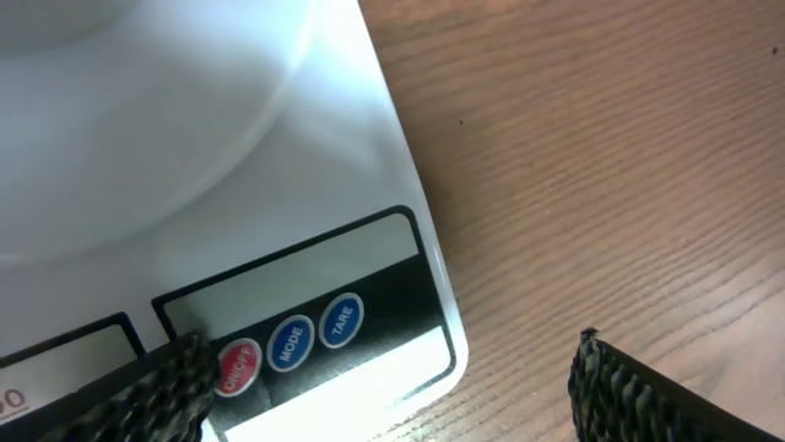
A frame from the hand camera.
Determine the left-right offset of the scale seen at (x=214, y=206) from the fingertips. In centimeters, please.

4.2 centimeters to the left

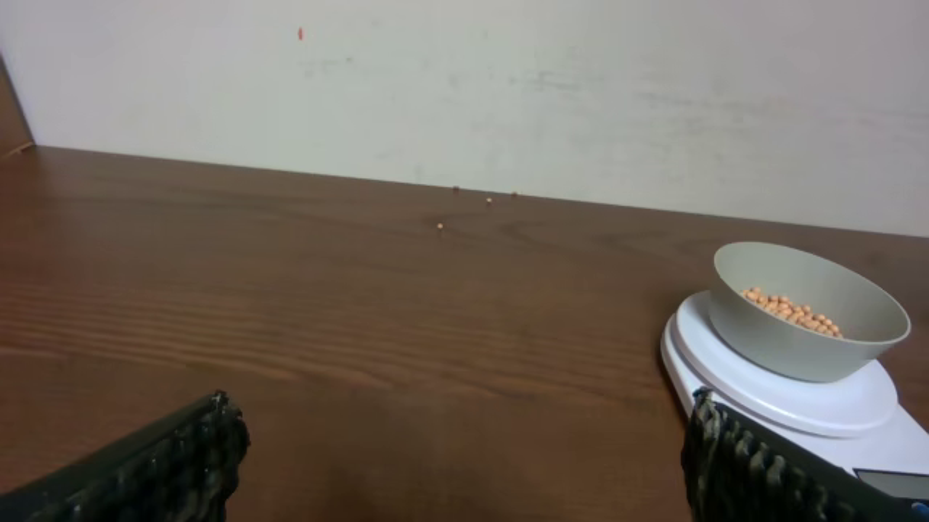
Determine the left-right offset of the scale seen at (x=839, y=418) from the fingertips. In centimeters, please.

22.8 centimeters to the right

